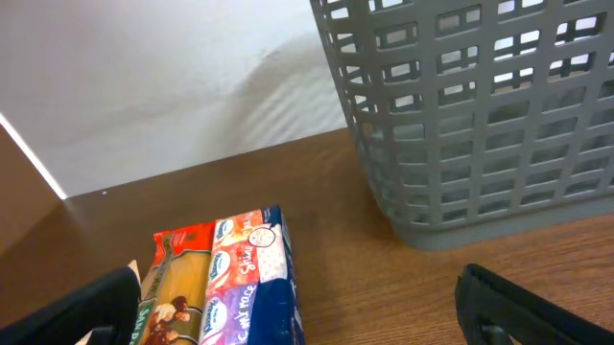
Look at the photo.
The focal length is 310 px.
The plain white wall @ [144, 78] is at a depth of 56 centimetres.
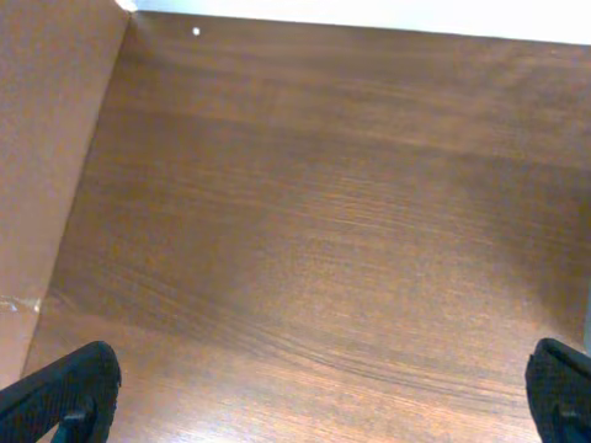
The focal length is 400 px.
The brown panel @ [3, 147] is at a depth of 47 centimetres.
